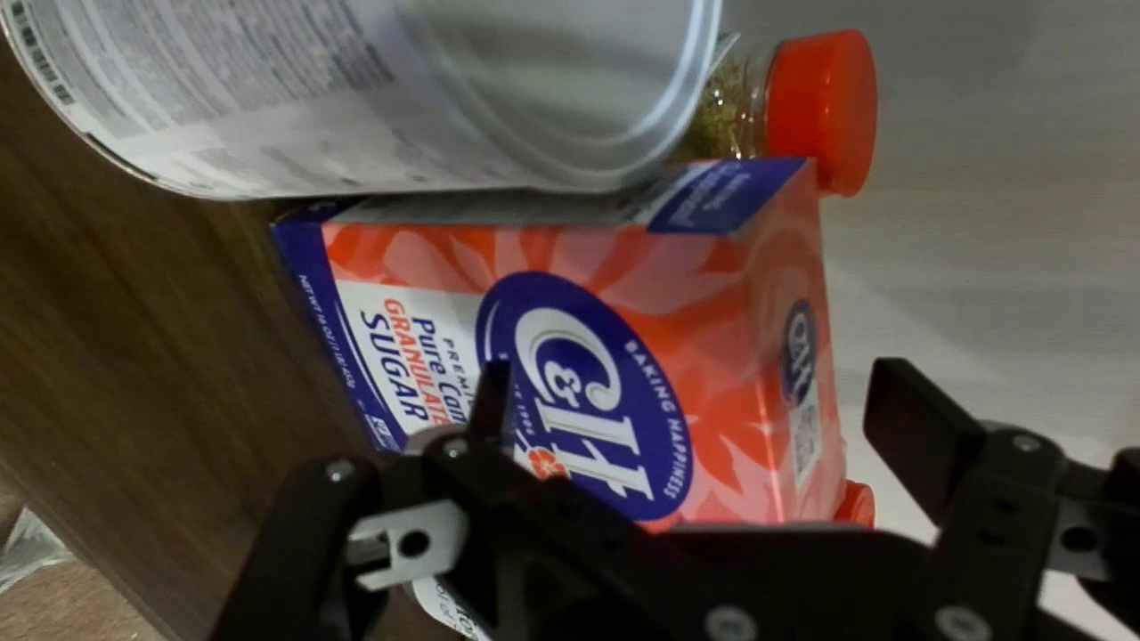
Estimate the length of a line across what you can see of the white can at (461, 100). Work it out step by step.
True size ≈ 16.3 cm
Edge pixels: (44, 100), (698, 100)
Apparent size = 698 − 44 = 654 px
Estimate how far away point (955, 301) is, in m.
0.43
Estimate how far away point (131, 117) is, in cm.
14.9
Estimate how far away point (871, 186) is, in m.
0.43
